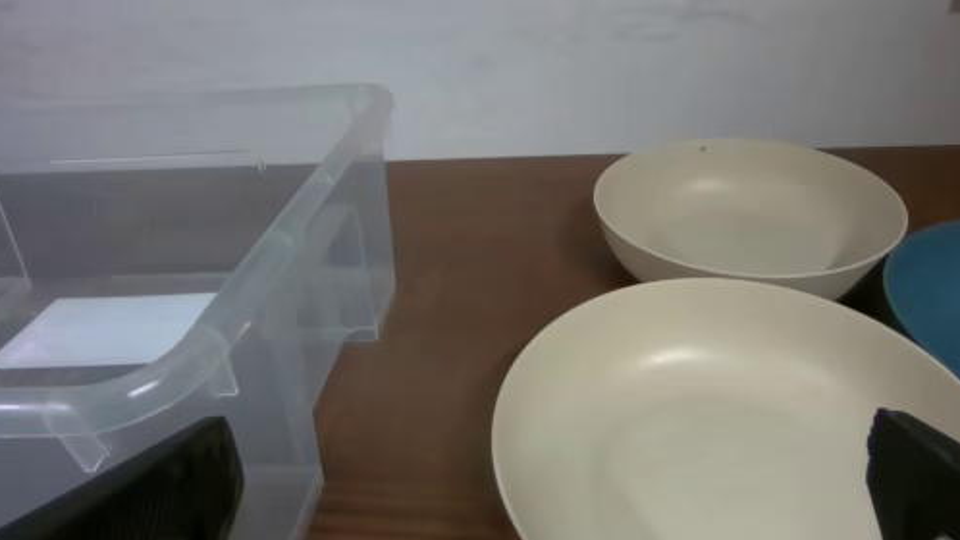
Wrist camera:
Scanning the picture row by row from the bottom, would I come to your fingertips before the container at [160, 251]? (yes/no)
Yes.

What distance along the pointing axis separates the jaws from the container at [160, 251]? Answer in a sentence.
It's 32 cm.

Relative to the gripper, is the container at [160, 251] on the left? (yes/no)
Yes

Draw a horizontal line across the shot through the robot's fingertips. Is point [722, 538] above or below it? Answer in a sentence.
Point [722, 538] appears below the robot's fingertips in the shot.

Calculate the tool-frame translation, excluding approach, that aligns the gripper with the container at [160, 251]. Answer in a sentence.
You'd move 27 cm left and 13 cm down.

